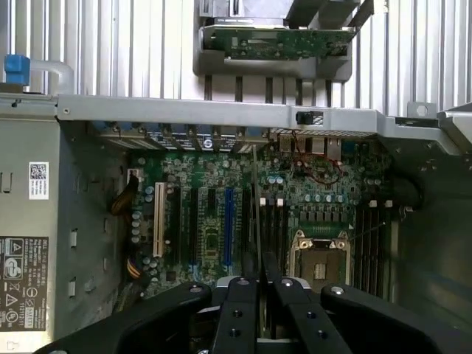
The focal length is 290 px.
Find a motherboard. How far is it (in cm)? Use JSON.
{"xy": [192, 232], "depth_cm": 34.7}
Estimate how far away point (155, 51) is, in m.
0.37
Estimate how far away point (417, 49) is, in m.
0.40
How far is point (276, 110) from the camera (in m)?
0.21
